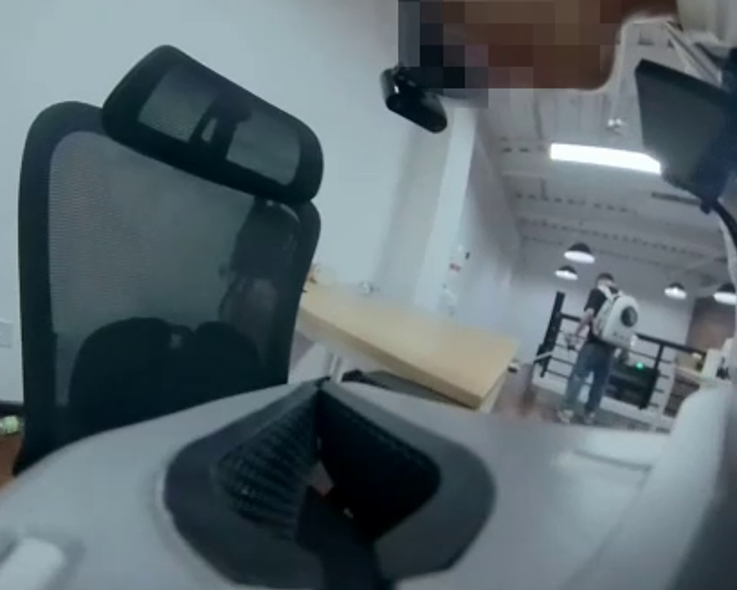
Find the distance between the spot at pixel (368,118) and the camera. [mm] ~1132 millimeters.
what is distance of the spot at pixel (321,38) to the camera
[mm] ~800 millimeters.
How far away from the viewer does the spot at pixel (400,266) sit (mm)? ~1572 millimeters.
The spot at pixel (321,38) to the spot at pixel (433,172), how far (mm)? ~958 millimeters.
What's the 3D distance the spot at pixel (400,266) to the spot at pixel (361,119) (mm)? ~810 millimeters.
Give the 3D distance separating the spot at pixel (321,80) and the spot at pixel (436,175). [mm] ~879 millimeters.
